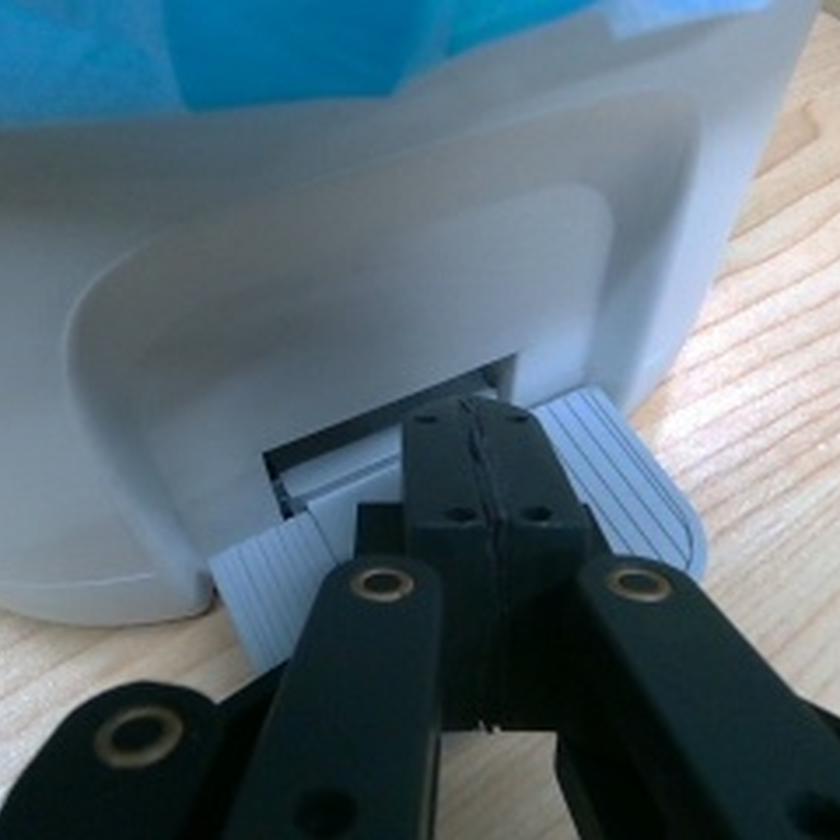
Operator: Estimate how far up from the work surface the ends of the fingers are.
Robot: 2.1 cm
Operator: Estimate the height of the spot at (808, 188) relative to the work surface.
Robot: 0.0 cm
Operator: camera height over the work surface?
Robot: 11.5 cm
